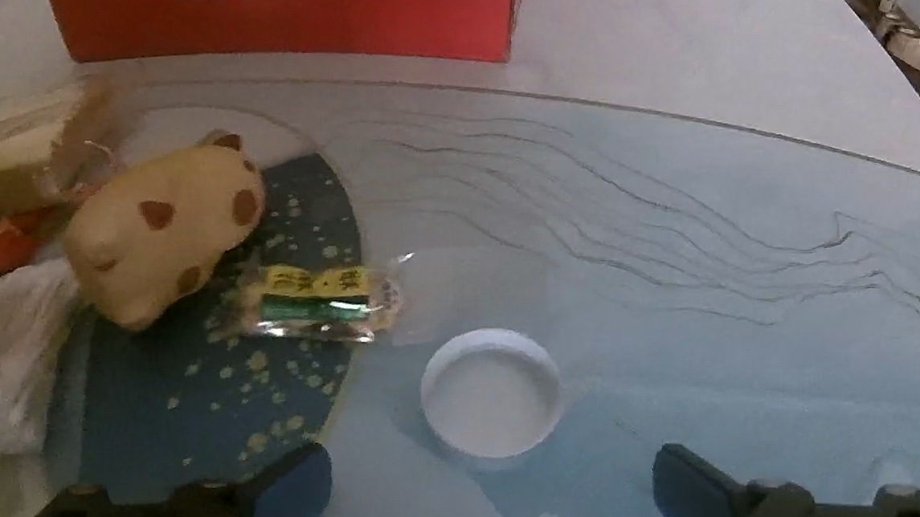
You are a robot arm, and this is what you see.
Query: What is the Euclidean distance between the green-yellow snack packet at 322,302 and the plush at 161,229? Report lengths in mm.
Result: 56 mm
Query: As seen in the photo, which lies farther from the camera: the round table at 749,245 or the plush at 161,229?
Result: the round table
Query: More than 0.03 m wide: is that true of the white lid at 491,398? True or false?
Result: true
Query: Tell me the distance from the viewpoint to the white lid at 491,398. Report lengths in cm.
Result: 16.9 cm
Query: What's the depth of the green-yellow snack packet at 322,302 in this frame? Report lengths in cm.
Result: 17.8 cm
